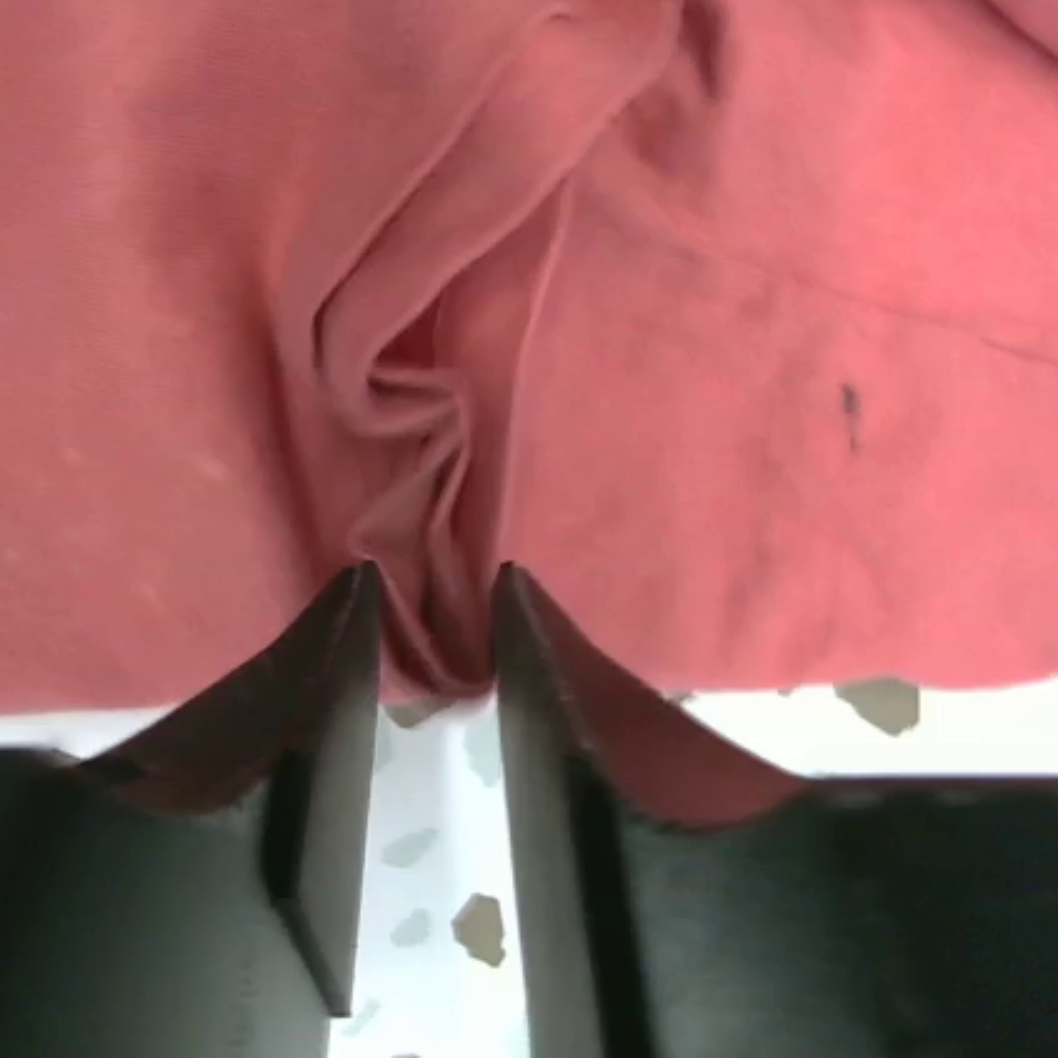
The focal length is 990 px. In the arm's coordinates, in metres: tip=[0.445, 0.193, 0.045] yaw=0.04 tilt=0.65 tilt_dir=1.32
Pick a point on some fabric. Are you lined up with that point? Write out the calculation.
Fabric: pixel (133, 243)
Going straight down, the gripper lands at: (410, 555)
Error right in the image ≈ -0.041 m
Error up in the image ≈ 0.052 m
Image right, in the arm's axes = (cos(yaw), sin(yaw)) = (cos(0.04), sin(0.04)) = (0.999, 0.040)
Image up, in the arm's axes = (-sin(yaw), cos(yaw)) = (-0.040, 0.999)
Move = error right × image right + error up × image up = -0.041 × (0.999, 0.040) + 0.052 × (-0.040, 0.999) = (-0.043, 0.050) m
Target = tip + move = (0.445, 0.193) + (-0.043, 0.050) = (0.402, 0.243) m
Length of the move = √((-0.043)² + 0.050²) = 0.066 m
Lined up (within 0.02 m)? 0.066 ≥ 0.02, so no
